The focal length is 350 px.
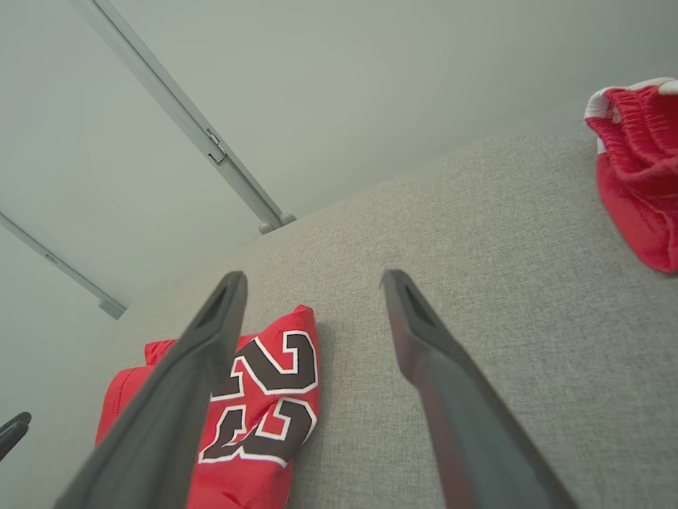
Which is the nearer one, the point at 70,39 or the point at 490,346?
the point at 490,346

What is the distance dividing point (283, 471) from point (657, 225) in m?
0.222

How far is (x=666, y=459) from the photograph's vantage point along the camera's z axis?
0.421 ft

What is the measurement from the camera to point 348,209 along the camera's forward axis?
1.314 ft

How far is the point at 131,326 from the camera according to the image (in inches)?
22.41

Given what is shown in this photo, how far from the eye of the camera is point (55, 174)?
32.19 inches

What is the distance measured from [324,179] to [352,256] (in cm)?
44.8

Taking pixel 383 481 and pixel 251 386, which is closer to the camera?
pixel 383 481

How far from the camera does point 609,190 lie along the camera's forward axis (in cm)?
21.1

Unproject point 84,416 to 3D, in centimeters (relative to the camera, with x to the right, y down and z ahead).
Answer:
(-34.8, 22.3, 43.9)

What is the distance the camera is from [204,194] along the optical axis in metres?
0.800

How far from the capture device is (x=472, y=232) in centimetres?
25.4

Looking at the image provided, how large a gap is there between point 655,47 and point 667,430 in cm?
56.1

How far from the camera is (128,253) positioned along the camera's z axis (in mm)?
1001

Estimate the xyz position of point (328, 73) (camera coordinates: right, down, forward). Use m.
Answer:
(-0.017, -0.304, 0.577)

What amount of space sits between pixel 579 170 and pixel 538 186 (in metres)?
0.026

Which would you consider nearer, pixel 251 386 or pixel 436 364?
pixel 436 364
